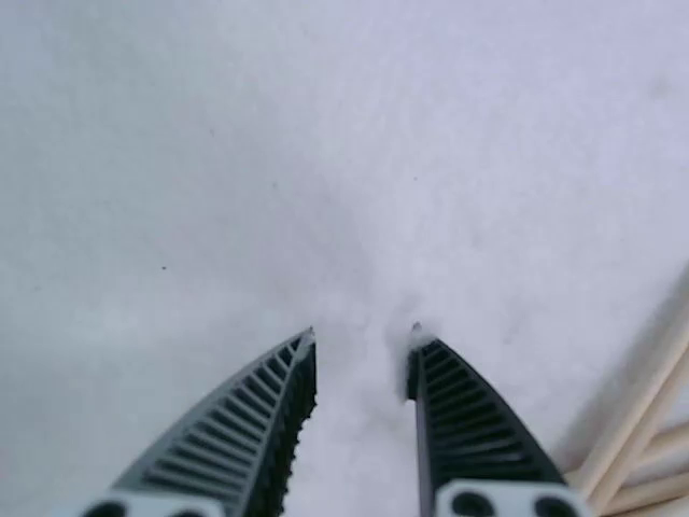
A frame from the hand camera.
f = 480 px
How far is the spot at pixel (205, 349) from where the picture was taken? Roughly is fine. Roughly 143 mm.
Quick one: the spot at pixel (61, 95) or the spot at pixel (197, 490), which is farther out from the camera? The spot at pixel (61, 95).
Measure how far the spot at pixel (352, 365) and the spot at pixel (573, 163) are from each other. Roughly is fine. Roughly 87 mm.
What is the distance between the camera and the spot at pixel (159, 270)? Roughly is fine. Roughly 140 mm.
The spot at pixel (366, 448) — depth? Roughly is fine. Roughly 147 mm.
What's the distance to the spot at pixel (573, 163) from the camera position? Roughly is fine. Roughly 140 mm.
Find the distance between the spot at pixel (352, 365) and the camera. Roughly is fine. Roughly 145 mm.
